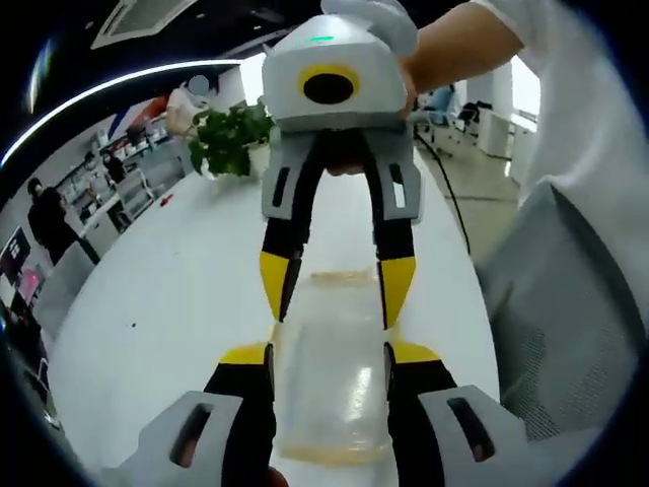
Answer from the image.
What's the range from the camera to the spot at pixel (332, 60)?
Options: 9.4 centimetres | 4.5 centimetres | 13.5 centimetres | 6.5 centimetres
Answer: 6.5 centimetres
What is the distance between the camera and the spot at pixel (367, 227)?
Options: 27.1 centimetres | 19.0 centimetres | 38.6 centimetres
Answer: 38.6 centimetres
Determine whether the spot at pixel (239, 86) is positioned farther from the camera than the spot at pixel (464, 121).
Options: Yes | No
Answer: Yes
